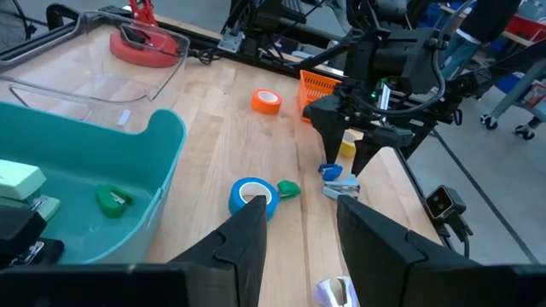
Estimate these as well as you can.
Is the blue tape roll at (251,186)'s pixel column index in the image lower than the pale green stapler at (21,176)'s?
no

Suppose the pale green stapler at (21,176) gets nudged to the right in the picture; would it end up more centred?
yes

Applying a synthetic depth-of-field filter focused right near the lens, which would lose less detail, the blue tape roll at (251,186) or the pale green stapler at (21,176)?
the pale green stapler

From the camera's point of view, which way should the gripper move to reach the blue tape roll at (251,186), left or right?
left

